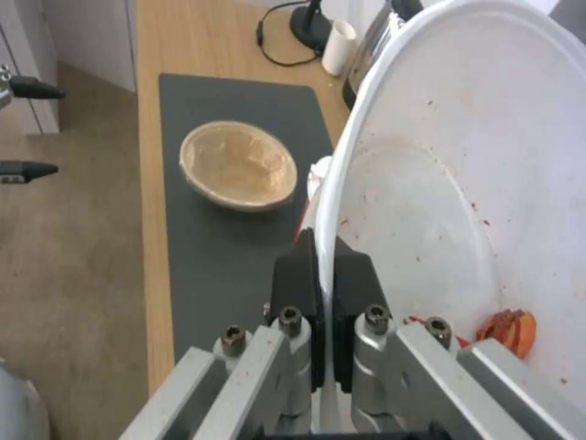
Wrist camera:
Pixel (6,209) lies at roughly 117.9 centimeters from the camera.
Pixel (506,288) lies at roughly 21.6 centimeters from the camera.
Pixel (166,204) lies at roughly 54.5 centimeters from the camera.
Pixel (47,114) lies at roughly 131.1 centimeters from the camera.
Pixel (96,379) lies at roughly 106.2 centimeters from the camera.
Pixel (259,278) lies at roughly 54.1 centimeters from the camera.
The photo places pixel (60,333) at a depth of 107.4 centimeters.
